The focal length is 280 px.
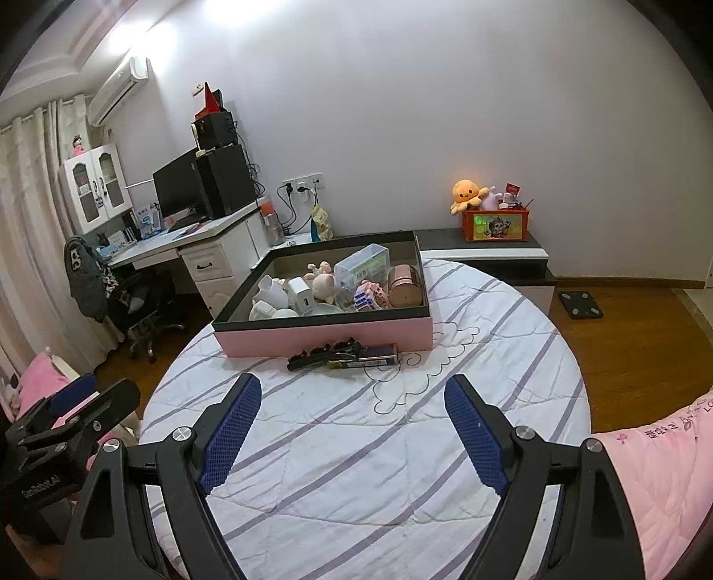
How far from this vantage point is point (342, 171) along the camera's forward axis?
4.484 ft

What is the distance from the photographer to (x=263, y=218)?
58.62 inches

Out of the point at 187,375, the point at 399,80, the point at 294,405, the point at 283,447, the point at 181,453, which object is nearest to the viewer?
the point at 181,453

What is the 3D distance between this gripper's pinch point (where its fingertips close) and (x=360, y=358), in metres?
0.17

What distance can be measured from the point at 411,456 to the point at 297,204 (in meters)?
1.55

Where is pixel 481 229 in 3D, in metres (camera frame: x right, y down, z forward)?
(0.617, -0.366, 1.169)

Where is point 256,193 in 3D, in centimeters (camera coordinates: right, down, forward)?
(-58.8, -69.8, 153.5)

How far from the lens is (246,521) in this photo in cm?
16.7

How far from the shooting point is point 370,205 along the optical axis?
4.748ft

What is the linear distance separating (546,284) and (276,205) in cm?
153.8

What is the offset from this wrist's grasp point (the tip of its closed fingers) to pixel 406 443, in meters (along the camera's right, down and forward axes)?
(0.047, 0.083, 0.087)

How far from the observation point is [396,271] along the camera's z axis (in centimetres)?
37.5

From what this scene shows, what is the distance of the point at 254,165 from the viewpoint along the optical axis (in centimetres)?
143.2

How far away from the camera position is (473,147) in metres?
1.13

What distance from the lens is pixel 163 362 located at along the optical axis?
1.57 m

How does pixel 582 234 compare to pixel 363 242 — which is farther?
pixel 582 234

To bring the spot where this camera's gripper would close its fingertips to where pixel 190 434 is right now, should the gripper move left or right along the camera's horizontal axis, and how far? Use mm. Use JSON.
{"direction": "left", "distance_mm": 51}

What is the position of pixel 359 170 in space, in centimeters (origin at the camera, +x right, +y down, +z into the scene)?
(4.4, -72.6, 134.2)

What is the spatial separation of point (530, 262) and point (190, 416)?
1.29 meters

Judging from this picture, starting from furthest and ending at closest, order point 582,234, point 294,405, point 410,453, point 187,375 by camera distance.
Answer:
point 582,234 → point 187,375 → point 294,405 → point 410,453

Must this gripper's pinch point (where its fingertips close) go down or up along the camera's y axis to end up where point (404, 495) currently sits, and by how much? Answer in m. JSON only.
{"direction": "down", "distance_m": 0.111}

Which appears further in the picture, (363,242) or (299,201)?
(299,201)

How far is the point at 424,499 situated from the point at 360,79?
5.129 feet

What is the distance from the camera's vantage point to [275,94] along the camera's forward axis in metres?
1.15

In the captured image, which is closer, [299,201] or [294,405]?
[294,405]

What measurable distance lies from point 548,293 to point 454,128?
93.0 centimetres

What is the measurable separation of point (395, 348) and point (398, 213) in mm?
1283
